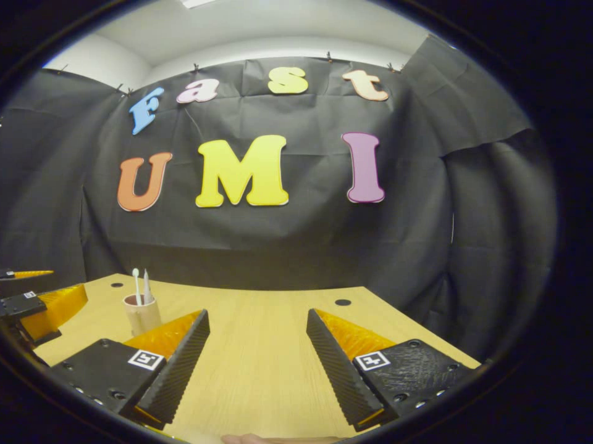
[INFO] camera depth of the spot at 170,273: 62 cm
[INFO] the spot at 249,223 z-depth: 65 cm
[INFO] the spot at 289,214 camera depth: 66 cm
